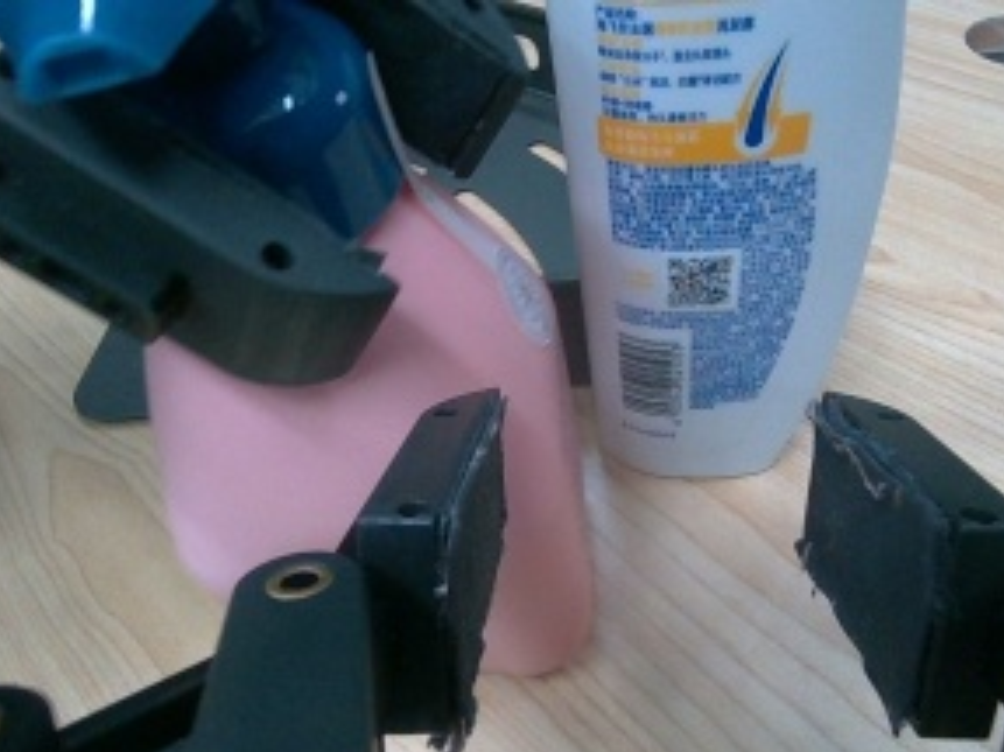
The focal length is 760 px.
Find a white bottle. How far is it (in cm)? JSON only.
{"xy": [725, 96], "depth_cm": 11.8}
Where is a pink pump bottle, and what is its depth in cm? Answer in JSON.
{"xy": [271, 452], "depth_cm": 11.0}
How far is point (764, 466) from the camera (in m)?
0.199
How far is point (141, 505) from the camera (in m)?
0.212
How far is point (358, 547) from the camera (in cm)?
7.0
